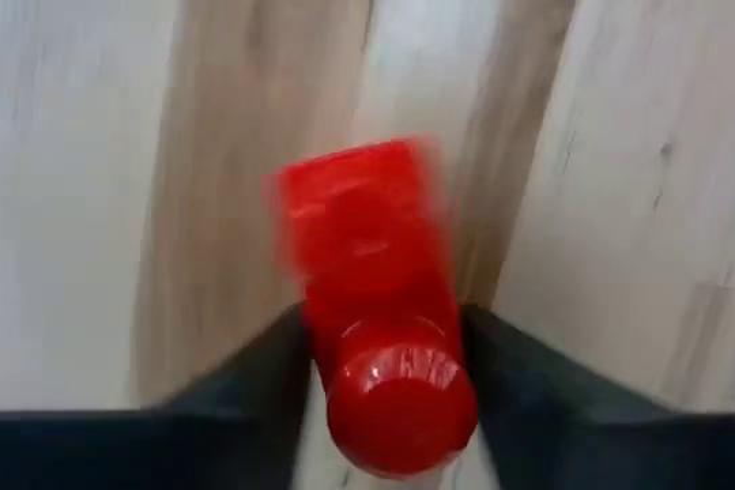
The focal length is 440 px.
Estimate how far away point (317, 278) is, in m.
0.08
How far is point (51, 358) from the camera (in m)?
0.11
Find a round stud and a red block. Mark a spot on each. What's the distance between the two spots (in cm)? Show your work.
Round stud: at (403, 395), depth ≈ 7.2 cm
Red block: at (368, 259), depth ≈ 8.1 cm
Offset across the image ≈ 2.3 cm
Depth offset = 8.1 − 7.2 = 0.9 cm
Total distance = √(offset across the image² + depth offset²) = √(2.3² + 0.9²) = 2.5 cm
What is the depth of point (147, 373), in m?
0.11
